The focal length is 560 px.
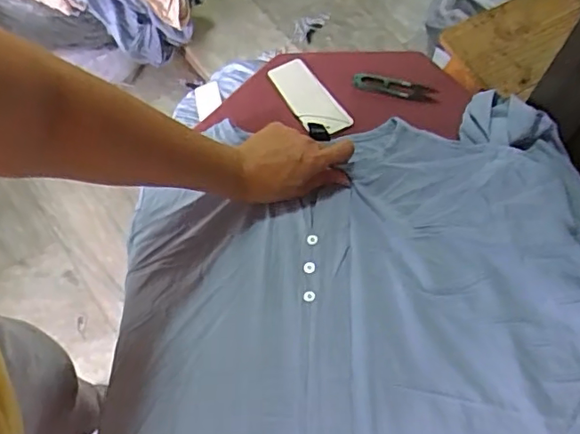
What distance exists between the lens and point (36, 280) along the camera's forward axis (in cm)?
138.8

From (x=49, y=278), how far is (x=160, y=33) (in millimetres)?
692

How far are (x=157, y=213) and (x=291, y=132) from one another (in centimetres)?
16.4

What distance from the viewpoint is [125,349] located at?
52.3 cm

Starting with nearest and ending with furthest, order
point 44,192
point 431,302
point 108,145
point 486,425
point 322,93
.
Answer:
point 108,145, point 486,425, point 431,302, point 322,93, point 44,192

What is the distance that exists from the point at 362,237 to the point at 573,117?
0.801 ft

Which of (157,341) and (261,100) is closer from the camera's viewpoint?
(157,341)

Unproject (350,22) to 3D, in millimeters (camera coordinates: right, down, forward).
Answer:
(203, -647, 1855)

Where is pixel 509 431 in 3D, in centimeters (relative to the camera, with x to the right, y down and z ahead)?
(18.9, 18.6, 48.1)

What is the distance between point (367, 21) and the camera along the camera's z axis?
1.857 m

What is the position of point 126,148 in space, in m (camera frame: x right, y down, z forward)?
(-0.121, -0.051, 0.412)

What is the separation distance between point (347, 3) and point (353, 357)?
1.592 metres

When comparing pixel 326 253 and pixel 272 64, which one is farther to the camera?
pixel 272 64

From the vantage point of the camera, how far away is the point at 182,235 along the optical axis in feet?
1.884

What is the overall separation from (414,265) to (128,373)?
0.955 ft

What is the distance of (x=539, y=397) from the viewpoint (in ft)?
1.629

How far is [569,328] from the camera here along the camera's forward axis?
20.34 inches

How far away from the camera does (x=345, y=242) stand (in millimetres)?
564

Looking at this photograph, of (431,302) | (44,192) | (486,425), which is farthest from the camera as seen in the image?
(44,192)

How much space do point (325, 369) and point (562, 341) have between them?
22.1 centimetres

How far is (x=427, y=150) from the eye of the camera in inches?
24.19

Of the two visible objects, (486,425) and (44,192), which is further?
(44,192)

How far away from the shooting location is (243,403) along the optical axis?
19.49 inches
